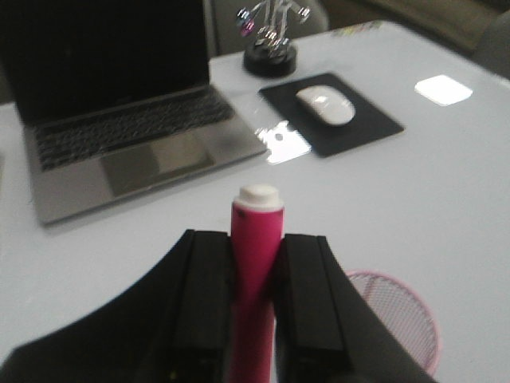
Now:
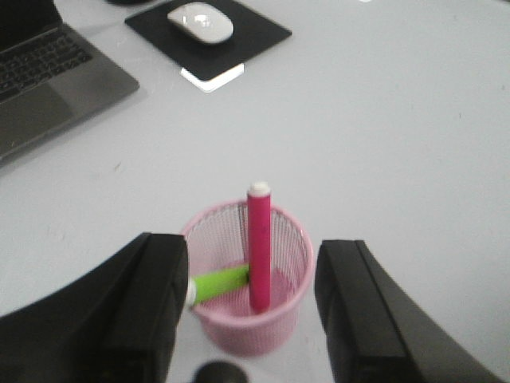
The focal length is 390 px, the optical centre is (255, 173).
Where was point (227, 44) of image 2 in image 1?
[345, 127]
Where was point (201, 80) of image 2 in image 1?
[320, 154]
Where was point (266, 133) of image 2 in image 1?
[376, 214]
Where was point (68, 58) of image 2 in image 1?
[212, 114]
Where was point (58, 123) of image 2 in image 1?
[199, 166]
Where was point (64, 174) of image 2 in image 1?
[198, 210]
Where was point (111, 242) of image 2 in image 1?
hidden
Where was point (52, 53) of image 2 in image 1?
[200, 107]
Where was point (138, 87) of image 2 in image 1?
[266, 150]
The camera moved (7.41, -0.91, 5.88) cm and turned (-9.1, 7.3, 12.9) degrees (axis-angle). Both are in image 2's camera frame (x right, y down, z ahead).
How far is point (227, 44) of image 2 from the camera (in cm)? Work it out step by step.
In image 1: (345, 127)
Lens distortion: small
Corrected for the turn = (345, 127) rotated by (9.1, -7.3, -12.9) degrees = (277, 50)
Disparity in x = 277 - 227 = 50 px
Pixels from centre = 277 - 255 = 22 px
Depth = (focal length · move right - pixels from centre · move ahead) / disparity = (390 · 7.41 - 22 · 5.88) / 50 = (2889.9 - 129.36) / 50 = 2760.54 / 50 = 55.2 cm
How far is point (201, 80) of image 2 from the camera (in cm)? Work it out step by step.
In image 1: (320, 154)
Lens distortion: small
Corrected for the turn = (320, 154) rotated by (9.1, -7.3, -12.9) degrees = (258, 83)
Disparity in x = 258 - 201 = 57 px
Pixels from centre = 258 - 255 = 3 px
Depth = (focal length · move right - pixels from centre · move ahead) / disparity = (390 · 7.41 - 3 · 5.88) / 57 = (2889.9 - 17.64) / 57 = 2872.26 / 57 = 50.4 cm
